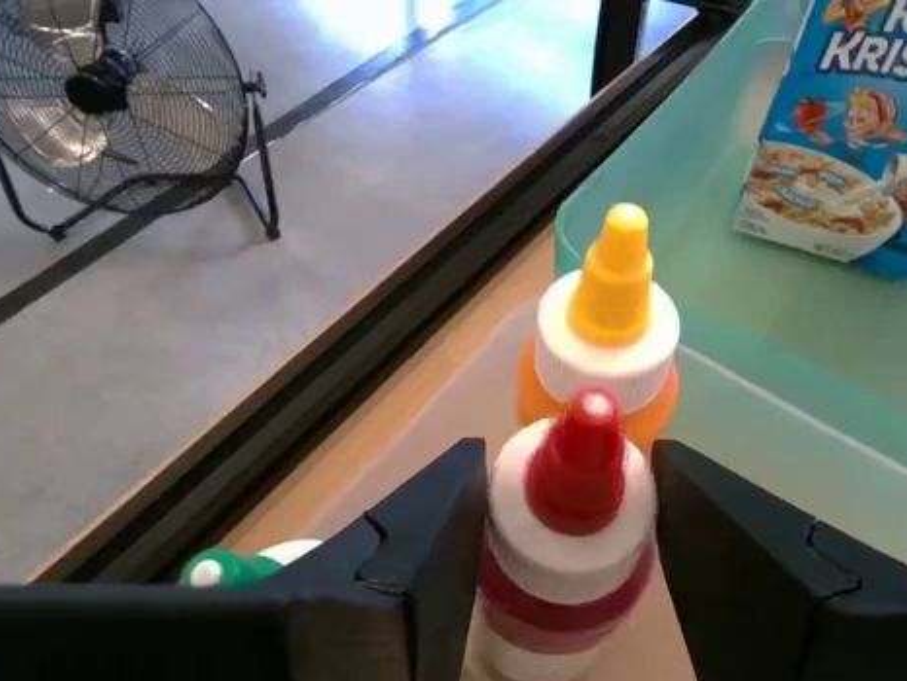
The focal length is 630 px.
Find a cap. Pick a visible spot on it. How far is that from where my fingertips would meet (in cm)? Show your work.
Where the fingertips would meet: at (566, 466), depth ~ 11.0 cm
Cap: at (608, 312), depth ~ 10.7 cm
Ahead = object depth - fingertip depth = 10.7 - 11.0 = -0.3 cm
Right of the fingertips ~ 0.7 cm
Down from the fingertips ~ -2.7 cm
Total distance = sqrt(ahead**2 + right**2 + down**2) = sqrt((-0.3)**2 + 0.7**2 + (-2.7)**2) = 2.8 cm
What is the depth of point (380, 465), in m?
0.204
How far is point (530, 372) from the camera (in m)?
0.130
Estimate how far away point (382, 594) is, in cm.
5.8
